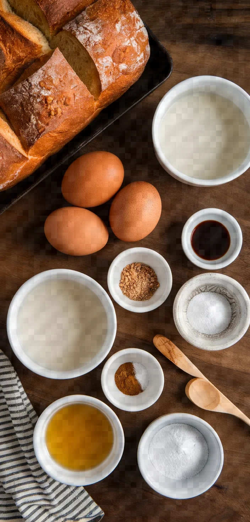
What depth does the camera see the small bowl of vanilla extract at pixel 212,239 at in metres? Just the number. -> 0.445
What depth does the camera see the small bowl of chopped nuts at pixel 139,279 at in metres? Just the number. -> 0.447
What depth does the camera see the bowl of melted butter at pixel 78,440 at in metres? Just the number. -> 0.444
